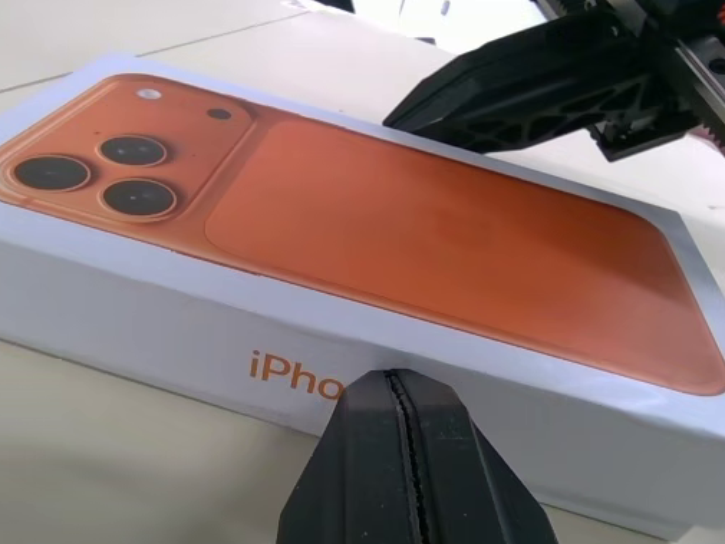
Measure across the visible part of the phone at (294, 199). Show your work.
True span ≈ 15.8 cm
Edges: (32, 127), (699, 311)
Span in the image = √((699 − 32)² + (311 − 127)²) = 692 px
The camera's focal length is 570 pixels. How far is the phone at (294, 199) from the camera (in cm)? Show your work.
Depth = focal length × true span / span in the image = 570 × 15.8 / 692 = 13.0 cm
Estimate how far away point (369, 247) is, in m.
0.117
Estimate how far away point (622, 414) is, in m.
0.097
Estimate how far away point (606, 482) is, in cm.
11.0
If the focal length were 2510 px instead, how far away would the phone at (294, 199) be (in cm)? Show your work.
Depth = focal length × true span / span in the image = 2510 × 15.8 / 692 = 57.3 cm
